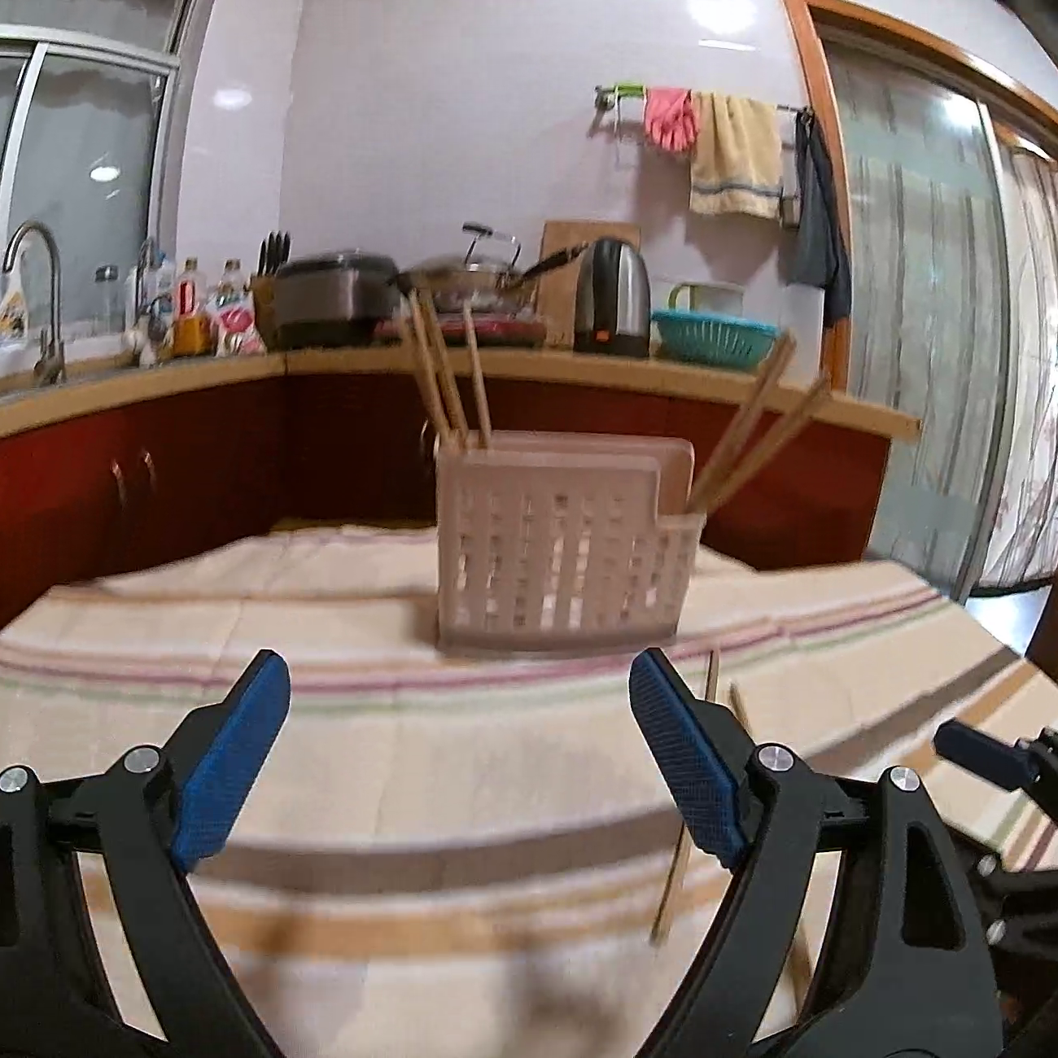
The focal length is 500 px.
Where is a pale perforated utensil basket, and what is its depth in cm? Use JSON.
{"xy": [566, 538], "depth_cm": 31.1}
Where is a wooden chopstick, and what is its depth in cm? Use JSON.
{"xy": [738, 431], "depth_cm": 29.0}
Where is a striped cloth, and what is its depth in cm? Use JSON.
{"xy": [440, 868], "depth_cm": 19.2}
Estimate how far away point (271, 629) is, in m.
0.372
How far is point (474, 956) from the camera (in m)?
0.148
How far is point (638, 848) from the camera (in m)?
0.197
